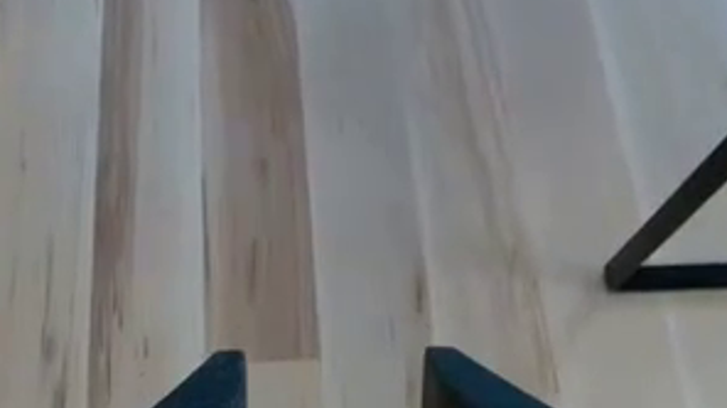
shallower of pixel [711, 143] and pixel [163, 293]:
pixel [163, 293]
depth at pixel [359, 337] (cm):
30.6
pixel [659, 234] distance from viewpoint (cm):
28.4
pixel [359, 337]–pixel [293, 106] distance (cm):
10.6
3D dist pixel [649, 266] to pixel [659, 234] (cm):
5.1
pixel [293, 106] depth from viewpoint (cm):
34.8
